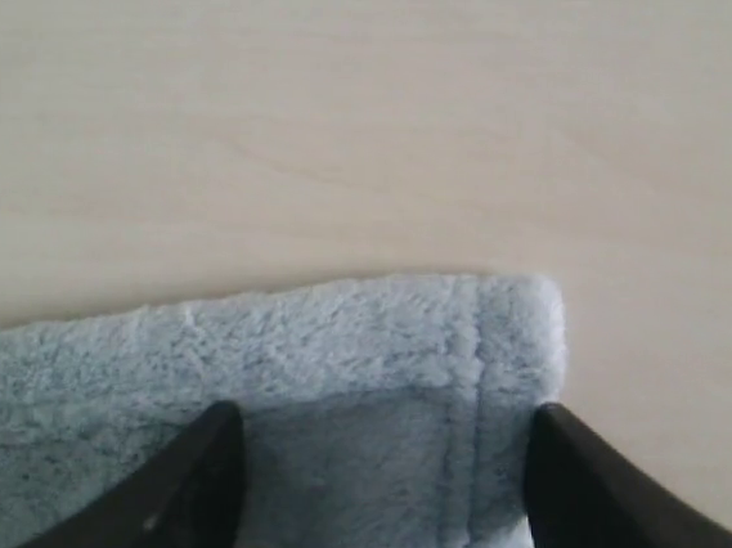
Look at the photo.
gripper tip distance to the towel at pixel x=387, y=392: 0.011 m.
